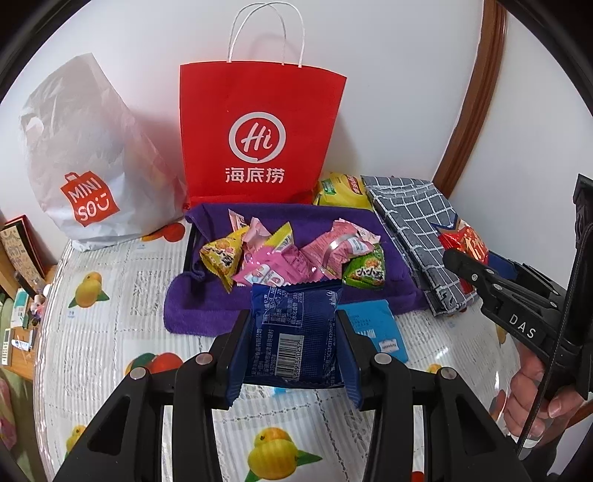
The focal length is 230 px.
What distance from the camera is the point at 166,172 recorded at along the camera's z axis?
321mm

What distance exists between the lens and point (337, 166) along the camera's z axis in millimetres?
503

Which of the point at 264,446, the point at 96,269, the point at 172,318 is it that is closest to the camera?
the point at 264,446

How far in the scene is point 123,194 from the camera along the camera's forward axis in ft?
0.821

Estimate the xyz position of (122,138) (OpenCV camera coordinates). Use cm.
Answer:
(-22.3, -15.6, 20.5)

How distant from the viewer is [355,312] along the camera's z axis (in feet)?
0.795

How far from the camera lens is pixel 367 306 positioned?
25.1 centimetres

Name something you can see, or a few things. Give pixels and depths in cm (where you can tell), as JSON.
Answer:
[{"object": "red packet", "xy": [469, 245], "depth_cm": 14.6}, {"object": "white plastic bag", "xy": [82, 156]}, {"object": "purple towel", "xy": [208, 308]}, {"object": "blue snack packet", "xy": [295, 334], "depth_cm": 10.3}, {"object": "fruit-printed tablecloth", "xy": [93, 334]}, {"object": "folded checked cloth", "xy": [415, 226]}]

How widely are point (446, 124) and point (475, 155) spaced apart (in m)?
0.127

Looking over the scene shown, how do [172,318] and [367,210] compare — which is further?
[367,210]

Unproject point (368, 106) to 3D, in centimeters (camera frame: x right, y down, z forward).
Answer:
(16.8, -33.2, 40.2)

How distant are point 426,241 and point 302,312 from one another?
416 millimetres

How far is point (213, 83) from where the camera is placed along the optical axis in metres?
0.218

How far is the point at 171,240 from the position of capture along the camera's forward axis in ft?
1.122

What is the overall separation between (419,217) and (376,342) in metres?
0.365

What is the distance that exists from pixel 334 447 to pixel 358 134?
0.570 metres

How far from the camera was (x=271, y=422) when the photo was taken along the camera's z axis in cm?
19.9

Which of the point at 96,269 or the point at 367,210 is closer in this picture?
the point at 96,269
